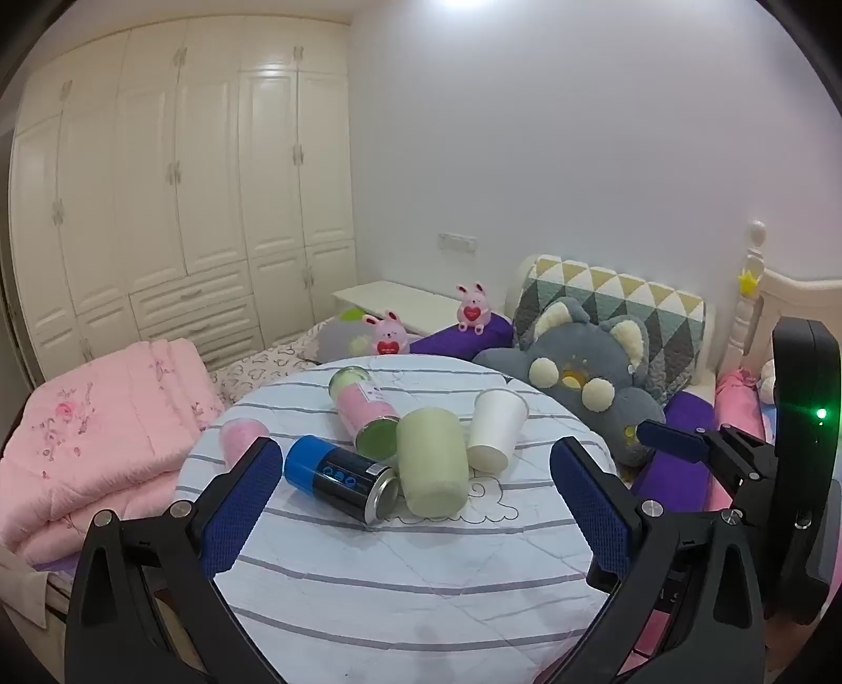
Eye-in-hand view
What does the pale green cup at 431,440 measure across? Roughly 2.8 inches.
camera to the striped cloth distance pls Roughly 8.4 inches.
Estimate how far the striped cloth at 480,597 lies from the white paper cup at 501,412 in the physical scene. Roughly 8.4 inches.
